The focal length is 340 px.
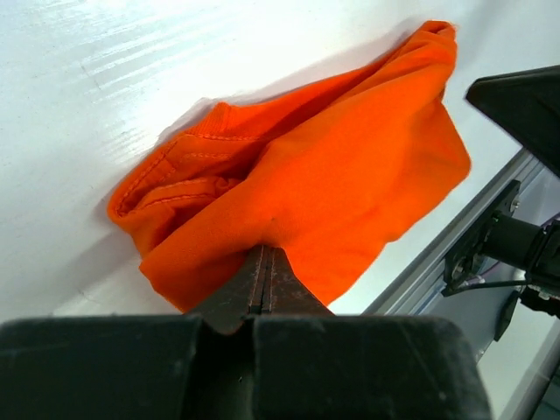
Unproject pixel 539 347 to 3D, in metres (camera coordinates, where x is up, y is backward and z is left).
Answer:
(-0.845, -2.154, -1.634)

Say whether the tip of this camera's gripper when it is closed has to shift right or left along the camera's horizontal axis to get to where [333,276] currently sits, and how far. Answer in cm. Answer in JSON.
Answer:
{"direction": "right", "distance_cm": 3.3}

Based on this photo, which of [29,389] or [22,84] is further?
[22,84]

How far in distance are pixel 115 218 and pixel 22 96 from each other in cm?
4.9

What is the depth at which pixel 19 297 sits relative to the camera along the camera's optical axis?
0.409 ft

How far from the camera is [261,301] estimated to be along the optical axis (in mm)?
88

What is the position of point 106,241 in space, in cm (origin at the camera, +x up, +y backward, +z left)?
(-1.1, -13.9, 7.2)

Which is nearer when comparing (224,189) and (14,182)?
(14,182)

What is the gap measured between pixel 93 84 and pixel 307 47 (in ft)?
0.34

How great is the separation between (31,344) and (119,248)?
120 mm

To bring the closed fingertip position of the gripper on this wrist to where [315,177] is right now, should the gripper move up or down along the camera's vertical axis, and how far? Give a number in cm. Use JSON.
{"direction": "up", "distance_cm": 3.3}

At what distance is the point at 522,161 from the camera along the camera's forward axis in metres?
0.51

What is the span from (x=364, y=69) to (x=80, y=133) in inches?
6.07

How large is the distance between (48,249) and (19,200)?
21 mm

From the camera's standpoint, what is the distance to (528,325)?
1.98m

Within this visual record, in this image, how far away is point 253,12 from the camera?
0.15 meters

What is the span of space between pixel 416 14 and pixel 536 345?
104.01 inches

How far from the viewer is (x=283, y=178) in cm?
14.2

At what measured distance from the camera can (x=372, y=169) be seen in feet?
0.56

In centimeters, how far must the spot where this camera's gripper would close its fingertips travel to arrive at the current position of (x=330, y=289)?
5.0

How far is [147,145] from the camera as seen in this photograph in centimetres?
13.6

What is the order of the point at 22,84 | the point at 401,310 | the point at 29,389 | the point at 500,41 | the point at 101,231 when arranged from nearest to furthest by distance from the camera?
the point at 29,389 < the point at 22,84 < the point at 101,231 < the point at 500,41 < the point at 401,310

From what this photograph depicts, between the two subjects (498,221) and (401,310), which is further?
(498,221)

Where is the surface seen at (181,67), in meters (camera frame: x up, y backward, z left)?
(0.058, -0.135, 0.040)

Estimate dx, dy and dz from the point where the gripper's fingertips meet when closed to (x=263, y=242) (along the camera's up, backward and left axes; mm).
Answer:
(5, 8, 2)

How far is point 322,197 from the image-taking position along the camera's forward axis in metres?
0.15

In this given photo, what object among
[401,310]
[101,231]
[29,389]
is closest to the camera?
[29,389]
